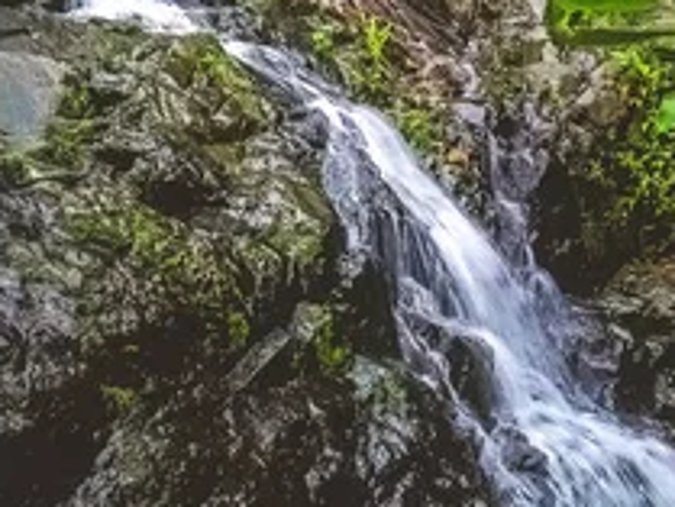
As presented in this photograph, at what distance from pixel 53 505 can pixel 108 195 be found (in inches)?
62.0

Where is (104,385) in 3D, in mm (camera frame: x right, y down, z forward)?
(-889, 513, 4457)

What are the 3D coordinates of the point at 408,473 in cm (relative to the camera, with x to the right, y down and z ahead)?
(31, 94, 486)

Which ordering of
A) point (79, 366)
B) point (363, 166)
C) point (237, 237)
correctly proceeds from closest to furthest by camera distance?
point (79, 366)
point (237, 237)
point (363, 166)

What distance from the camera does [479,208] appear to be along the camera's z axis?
662cm

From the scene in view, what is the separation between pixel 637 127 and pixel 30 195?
3.76 m

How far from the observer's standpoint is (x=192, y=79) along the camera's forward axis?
6.11 m

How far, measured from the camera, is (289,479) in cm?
458

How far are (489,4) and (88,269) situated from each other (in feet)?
13.3

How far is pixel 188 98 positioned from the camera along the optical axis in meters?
5.99

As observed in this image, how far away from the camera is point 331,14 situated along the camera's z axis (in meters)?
7.44

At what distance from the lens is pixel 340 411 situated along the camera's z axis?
192 inches

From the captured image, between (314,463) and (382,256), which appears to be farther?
(382,256)

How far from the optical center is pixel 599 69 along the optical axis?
7199 millimetres

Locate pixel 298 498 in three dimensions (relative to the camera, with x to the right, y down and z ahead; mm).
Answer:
(-153, 985, 4561)

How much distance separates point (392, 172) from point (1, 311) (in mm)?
2569

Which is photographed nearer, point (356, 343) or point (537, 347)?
point (356, 343)

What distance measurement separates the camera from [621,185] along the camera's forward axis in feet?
22.9

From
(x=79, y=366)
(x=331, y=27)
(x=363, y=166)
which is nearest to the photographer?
(x=79, y=366)

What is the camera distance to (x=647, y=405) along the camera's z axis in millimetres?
6330

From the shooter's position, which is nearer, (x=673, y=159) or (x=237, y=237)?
(x=237, y=237)

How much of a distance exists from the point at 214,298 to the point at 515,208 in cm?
243

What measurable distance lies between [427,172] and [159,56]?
1.60m
